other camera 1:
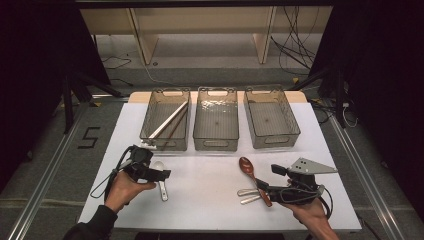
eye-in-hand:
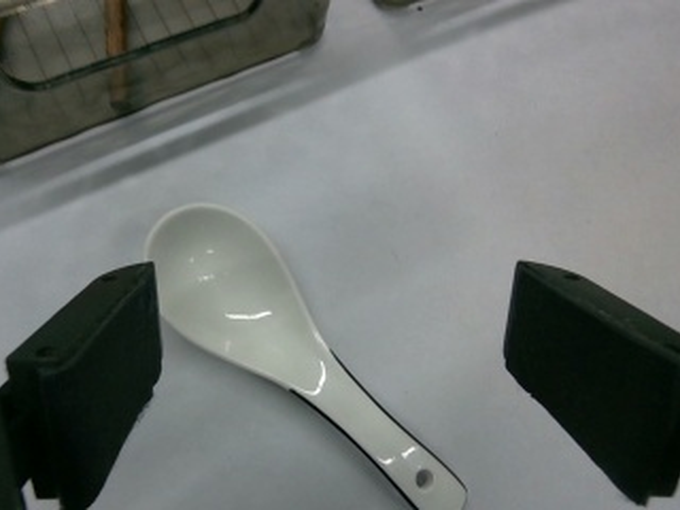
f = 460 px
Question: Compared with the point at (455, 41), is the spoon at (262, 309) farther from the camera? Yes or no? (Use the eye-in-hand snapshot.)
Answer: No.

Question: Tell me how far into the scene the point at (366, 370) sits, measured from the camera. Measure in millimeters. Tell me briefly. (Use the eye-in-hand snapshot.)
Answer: Roughly 164 mm.

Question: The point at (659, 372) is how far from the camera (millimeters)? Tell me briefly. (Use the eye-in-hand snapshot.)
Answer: Roughly 69 mm.

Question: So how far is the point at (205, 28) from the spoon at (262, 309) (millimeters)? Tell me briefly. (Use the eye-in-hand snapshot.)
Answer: Around 97 mm.

